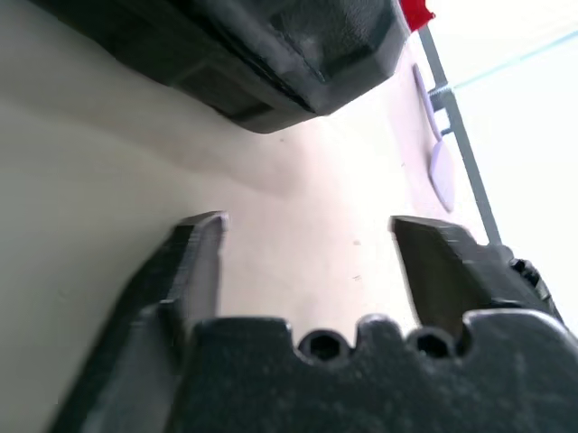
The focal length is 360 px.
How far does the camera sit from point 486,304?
0.07 metres

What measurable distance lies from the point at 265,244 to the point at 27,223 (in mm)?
74

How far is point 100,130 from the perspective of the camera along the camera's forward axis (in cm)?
8.7

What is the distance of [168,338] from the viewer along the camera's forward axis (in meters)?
0.07

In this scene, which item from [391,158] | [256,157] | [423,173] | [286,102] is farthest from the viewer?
[423,173]

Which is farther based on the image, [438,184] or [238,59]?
[438,184]

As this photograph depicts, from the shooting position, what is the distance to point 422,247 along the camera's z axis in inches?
3.55

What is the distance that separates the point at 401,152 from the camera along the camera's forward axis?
1.165 feet

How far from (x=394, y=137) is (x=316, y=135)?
0.584 ft

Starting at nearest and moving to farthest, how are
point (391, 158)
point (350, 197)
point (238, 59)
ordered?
point (238, 59) → point (350, 197) → point (391, 158)

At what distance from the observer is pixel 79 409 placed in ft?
0.16

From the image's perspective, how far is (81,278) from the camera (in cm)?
7.4

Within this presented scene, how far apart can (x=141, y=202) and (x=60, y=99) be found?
0.03 m

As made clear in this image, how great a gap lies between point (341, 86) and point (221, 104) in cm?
4.0

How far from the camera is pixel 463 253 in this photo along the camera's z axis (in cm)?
7.3

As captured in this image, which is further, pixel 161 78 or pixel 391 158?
pixel 391 158

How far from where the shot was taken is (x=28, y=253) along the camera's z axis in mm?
68

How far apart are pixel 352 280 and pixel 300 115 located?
9.2 centimetres

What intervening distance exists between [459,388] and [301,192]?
0.396 feet

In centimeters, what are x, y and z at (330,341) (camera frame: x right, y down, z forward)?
(0.7, 2.2, 6.1)

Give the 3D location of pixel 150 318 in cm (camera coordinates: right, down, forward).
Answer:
(-2.4, 1.9, 6.3)

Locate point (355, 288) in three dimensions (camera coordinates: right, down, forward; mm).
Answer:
(34, 38, 180)

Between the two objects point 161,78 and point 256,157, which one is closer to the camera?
point 161,78
